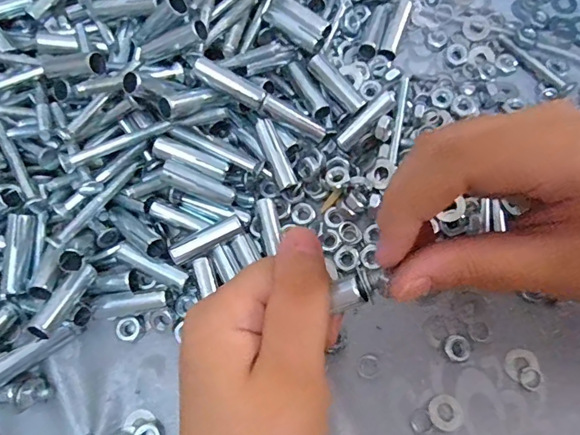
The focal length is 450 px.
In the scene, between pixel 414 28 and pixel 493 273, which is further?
pixel 414 28

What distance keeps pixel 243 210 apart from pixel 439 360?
129mm

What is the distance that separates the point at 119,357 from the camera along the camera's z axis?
0.231 meters

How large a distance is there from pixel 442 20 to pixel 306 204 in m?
0.154

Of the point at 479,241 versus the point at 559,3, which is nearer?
the point at 479,241

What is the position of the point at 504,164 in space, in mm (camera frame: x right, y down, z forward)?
(64, -16, 134)

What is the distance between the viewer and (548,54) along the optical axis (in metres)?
0.278

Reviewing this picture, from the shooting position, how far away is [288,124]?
25.1 centimetres

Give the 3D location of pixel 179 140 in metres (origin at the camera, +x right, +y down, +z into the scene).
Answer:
(-0.057, -0.040, 0.238)

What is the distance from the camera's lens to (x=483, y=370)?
0.223 m

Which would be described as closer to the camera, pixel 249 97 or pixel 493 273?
pixel 493 273

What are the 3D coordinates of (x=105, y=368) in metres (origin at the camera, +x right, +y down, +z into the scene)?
(-0.093, 0.076, 0.228)

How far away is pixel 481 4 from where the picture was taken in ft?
0.985

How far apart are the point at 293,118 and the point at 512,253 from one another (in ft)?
0.468

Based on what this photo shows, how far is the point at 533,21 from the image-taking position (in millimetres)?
288

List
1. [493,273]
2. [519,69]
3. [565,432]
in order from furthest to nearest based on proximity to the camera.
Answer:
1. [519,69]
2. [565,432]
3. [493,273]

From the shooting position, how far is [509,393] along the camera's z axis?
0.219 m

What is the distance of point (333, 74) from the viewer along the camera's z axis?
25.4cm

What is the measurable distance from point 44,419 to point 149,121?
158 millimetres

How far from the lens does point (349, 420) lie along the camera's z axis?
0.216 m

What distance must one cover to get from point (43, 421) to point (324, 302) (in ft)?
0.544

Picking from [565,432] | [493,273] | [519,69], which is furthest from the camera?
[519,69]
